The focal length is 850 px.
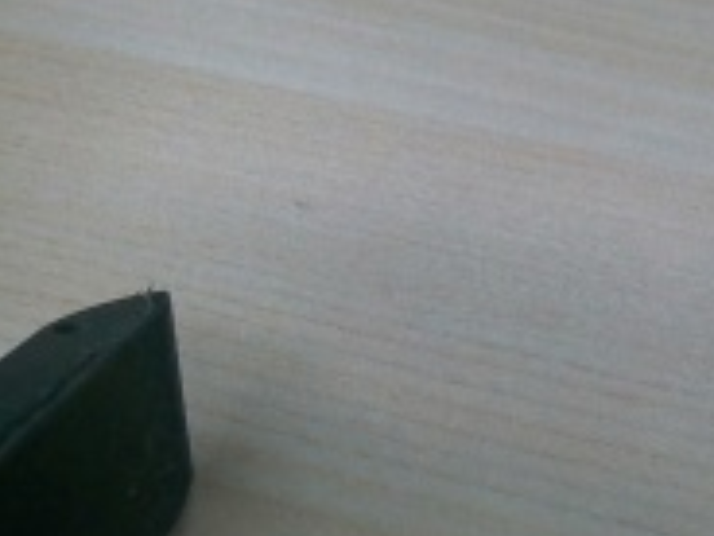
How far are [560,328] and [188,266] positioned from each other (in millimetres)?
50

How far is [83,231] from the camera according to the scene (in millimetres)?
123

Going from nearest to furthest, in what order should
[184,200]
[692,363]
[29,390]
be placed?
[29,390] → [692,363] → [184,200]

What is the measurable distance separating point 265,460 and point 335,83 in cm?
5.6

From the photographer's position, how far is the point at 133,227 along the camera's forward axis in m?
0.121

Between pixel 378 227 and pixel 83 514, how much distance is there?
0.058 meters

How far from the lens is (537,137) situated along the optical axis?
11.8cm

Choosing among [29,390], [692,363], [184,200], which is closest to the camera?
[29,390]

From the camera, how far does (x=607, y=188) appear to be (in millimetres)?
112

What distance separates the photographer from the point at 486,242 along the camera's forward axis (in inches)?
4.39

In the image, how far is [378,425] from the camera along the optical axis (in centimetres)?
10.3

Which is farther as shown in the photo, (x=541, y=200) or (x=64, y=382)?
(x=541, y=200)

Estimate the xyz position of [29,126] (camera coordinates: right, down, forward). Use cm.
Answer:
(-4.6, -2.1, 13.3)

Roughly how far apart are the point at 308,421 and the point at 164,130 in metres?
0.050

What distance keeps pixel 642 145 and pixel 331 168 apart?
1.73 inches

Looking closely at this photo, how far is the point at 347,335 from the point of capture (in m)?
0.109

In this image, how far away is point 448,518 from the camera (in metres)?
0.096

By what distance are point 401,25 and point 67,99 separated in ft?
0.166

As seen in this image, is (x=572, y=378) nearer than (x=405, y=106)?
Yes

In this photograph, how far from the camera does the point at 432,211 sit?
11.5cm

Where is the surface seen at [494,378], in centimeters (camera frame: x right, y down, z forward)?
(1.7, 1.4, 10.3)

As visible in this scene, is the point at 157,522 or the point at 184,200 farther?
the point at 184,200

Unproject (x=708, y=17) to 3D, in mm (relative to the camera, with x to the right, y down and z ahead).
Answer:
(54, -39, 123)
